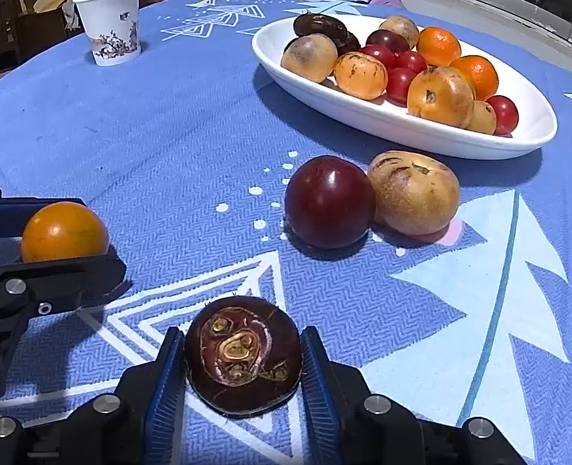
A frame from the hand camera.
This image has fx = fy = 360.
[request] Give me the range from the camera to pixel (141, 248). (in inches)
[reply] Maybe 6.2 inches.
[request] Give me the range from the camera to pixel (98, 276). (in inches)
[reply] Maybe 4.8 inches.
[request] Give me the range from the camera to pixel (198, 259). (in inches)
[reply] Maybe 6.1 inches.
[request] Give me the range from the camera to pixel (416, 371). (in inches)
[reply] Maybe 4.9 inches.
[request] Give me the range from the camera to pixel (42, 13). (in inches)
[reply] Maybe 42.1 inches.
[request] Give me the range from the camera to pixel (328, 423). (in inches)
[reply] Maybe 3.1 inches.
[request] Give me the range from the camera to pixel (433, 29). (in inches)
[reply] Maybe 11.6 inches.
